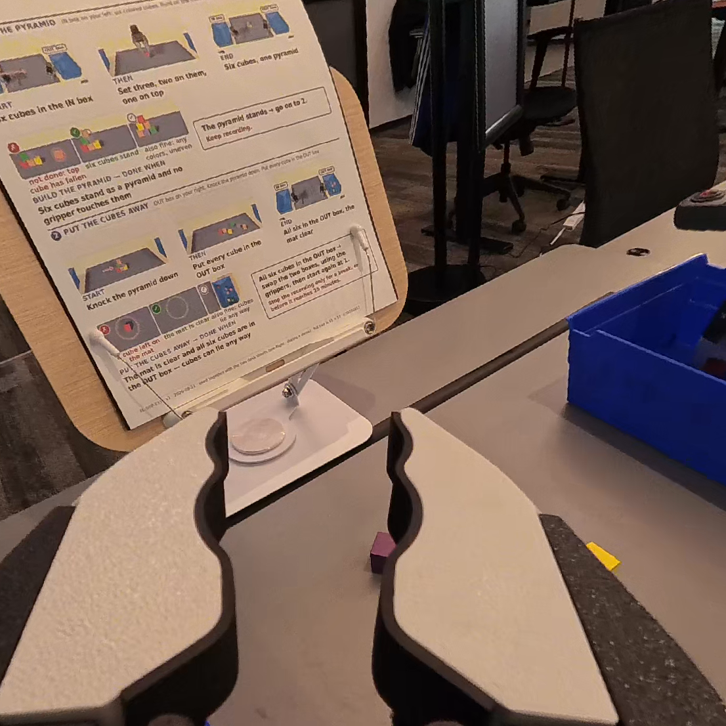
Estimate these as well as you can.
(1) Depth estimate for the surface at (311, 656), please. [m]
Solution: 0.368
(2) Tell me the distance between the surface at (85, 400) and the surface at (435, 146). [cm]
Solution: 199.2
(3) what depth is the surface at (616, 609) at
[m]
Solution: 0.075
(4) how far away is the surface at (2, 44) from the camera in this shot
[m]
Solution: 0.368
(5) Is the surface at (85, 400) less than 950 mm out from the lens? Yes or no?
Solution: yes
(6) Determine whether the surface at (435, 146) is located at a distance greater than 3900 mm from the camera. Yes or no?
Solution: no
